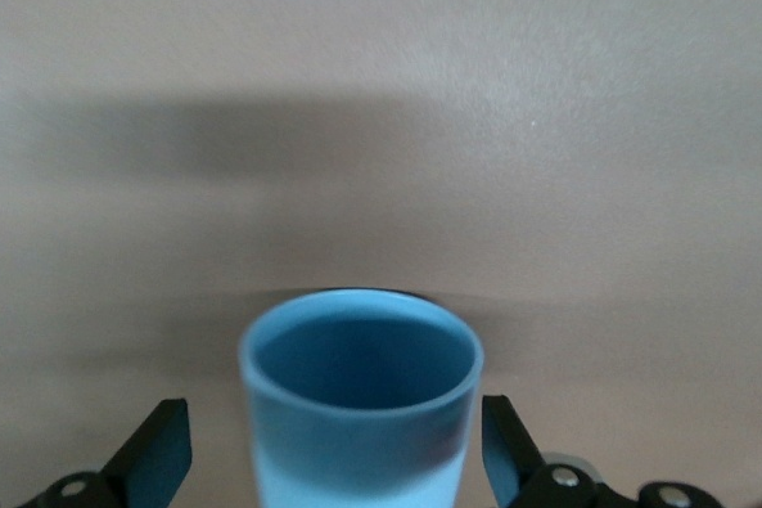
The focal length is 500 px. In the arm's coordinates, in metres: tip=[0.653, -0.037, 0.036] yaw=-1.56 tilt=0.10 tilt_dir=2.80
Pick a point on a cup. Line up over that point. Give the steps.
Cup: at (361, 377)
Spot straight below the gripper: (336, 405)
Gap right in the image ~ 0.008 m
Gap up in the image ~ -0.005 m, after correcting for the viewing angle (in raw pixels, the point is above the landing spot)
Image right, in the arm's axes = (cos(yaw), sin(yaw)) = (cos(-1.56), sin(-1.56)) = (0.011, -1.000)
Image up, in the arm's axes = (-sin(yaw), cos(yaw)) = (1.000, 0.011)
Move = gap right * image right + gap up * image up = 0.008 * (0.011, -1.000) + (-0.005) * (1.000, 0.011) = (-0.005, -0.008) m
Target = tip + move = (0.653, -0.037) + (-0.005, -0.008) = (0.648, -0.045) m
Distance to move = sqrt((-0.005)**2 + (-0.008)**2) = 0.009 m
Lined up already (within 0.02 m)? 0.009 < 0.02, so yes
